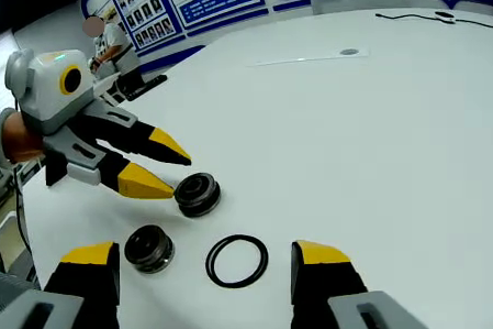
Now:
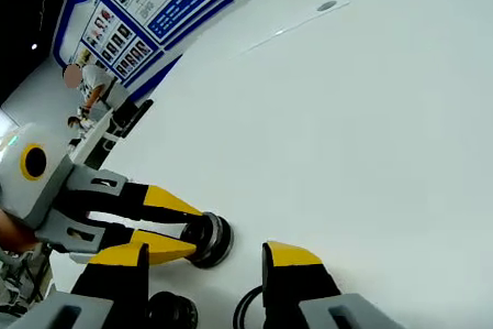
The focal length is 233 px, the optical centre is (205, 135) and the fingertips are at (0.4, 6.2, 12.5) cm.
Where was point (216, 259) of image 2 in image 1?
[202, 210]
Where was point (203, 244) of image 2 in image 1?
[194, 194]
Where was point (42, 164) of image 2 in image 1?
[76, 84]
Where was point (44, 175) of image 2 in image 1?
[73, 93]
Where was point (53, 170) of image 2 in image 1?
[80, 93]
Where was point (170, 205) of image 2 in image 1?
[170, 145]
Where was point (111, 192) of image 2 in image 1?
[123, 123]
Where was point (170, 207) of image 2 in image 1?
[170, 146]
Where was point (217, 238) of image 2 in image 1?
[209, 194]
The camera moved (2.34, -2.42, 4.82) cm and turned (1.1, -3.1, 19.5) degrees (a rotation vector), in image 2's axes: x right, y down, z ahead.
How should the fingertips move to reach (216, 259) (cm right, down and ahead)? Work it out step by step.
Same point in image 1: (202, 210)
Lens distortion: too large to triangulate
Depth ≈ 15.0 cm
Right of the camera ≈ 0.8 cm
Down from the camera ≈ 8.8 cm
From the fingertips = (right, down, depth) - fingertips = (0.8, 8.8, 15.0) - (0.4, 6.2, 12.5) = (0.4, 2.6, 2.5) cm
Between the fingers? no
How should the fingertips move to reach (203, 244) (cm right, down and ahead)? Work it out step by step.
Same point in image 1: (194, 194)
Lens distortion: too large to triangulate
Depth ≈ 15.3 cm
Right of the camera ≈ -0.1 cm
Down from the camera ≈ 7.7 cm
From the fingertips = (right, down, depth) - fingertips = (-0.1, 7.7, 15.3) - (0.4, 6.2, 12.5) = (-0.5, 1.5, 2.8) cm
Between the fingers? no
